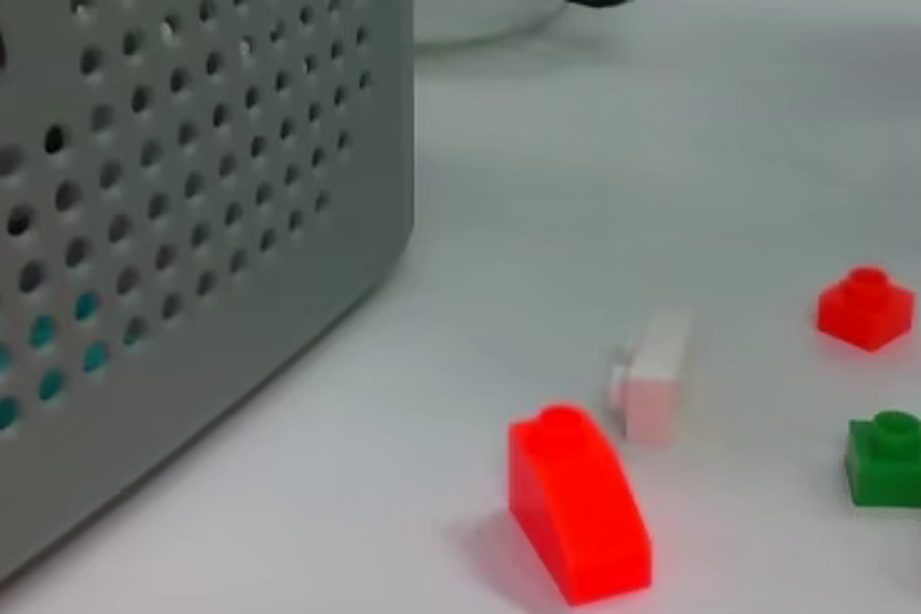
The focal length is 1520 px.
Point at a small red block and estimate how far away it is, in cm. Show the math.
Pixel: (864, 308)
Edge pixels: (828, 291), (908, 324)
Apparent span = √((908 − 828)² + (324 − 291)²) = 87 px
Actual span ≈ 1.9 cm
Depth = focal length × actual span / apparent span = 1520 × 1.9 / 87 = 33.2 cm
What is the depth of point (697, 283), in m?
0.372
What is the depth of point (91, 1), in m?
0.251
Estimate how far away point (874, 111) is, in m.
0.471
